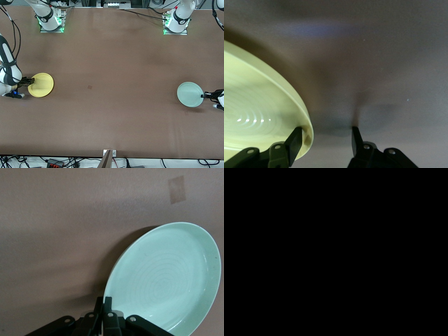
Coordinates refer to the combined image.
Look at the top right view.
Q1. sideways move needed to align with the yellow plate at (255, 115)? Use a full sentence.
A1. Centering the tool tip on the yellow plate at (255, 115) calls for a sideways translation of 2.8 inches left.

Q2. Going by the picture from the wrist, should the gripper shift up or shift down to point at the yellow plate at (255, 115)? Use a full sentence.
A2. To point right at the yellow plate at (255, 115), the image-frame shift for the gripper is up.

